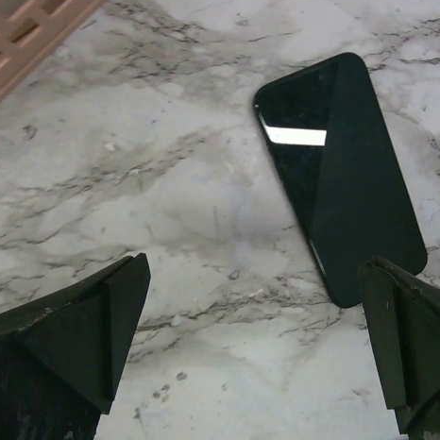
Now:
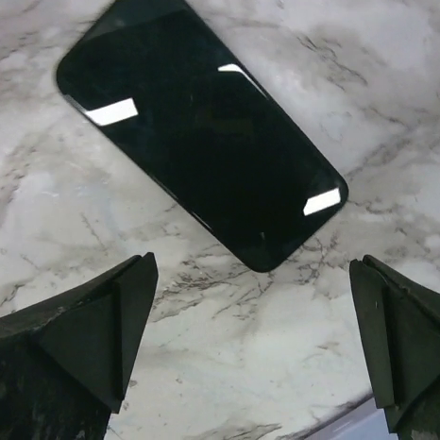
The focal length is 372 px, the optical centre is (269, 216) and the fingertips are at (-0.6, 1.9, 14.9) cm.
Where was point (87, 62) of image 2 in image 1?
[284, 94]
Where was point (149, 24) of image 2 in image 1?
[339, 85]
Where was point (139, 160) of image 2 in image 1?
[288, 180]
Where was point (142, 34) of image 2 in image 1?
[331, 90]
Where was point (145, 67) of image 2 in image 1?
[324, 114]
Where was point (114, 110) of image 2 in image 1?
[287, 136]
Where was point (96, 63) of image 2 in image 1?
[290, 97]
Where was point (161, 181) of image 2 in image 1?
[293, 203]
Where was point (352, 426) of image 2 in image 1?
out of view
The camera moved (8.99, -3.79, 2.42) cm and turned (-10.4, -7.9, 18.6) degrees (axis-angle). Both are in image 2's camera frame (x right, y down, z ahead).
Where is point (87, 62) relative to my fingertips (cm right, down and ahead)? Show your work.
Match in image 1: (284, 94)
Lens distortion: small
Without the rotation = (284, 94) rotated by (10.4, 7.9, -18.6) degrees = (283, 6)
Shift in x = 283 − 87 = 196 px
Pixels from centre = 283 − 269 = 14 px
Depth = (focal length × move right − pixels from centre × move ahead) ÷ shift = (372 × 8.99 − 14 × 2.42) ÷ 196 = (3344.28 − 33.88) ÷ 196 = 3310.4 ÷ 196 = 16.9 cm
Right of the camera ≈ -8.4 cm
Down from the camera ≈ -7.1 cm
From the fingertips = (right, down, depth) − fingertips = (-8.4, -7.1, 16.9) − (-0.6, 1.9, 14.9) = (-7.8, -9.0, 2.0) cm
Between the fingers? no
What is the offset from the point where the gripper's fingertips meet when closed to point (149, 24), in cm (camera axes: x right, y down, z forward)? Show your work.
Match in image 1: (339, 85)
Lens distortion: small
Without the rotation = (339, 85) rotated by (10.4, 7.9, -18.6) degrees = (339, -28)
Shift in x = 339 − 149 = 190 px
Pixels from centre = 339 − 269 = 70 px
Depth = (focal length × move right − pixels from centre × move ahead) ÷ shift = (372 × 8.99 − 70 × 2.42) ÷ 190 = (3344.28 − 169.4) ÷ 190 = 3174.88 ÷ 190 = 16.7 cm
Right of the camera = (x − centre x) × depth ÷ focal length = (149 − 269) × 16.7 ÷ 372 = -5.4 cm
Down from the camera = (y − centre y) × depth ÷ focal length = (24 − 216) × 16.7 ÷ 372 = -8.6 cm
From the fingertips = (right, down, depth) − fingertips = (-5.4, -8.6, 16.7) − (-0.6, 1.9, 14.9) = (-4.8, -10.5, 1.8) cm
Between the fingers? no
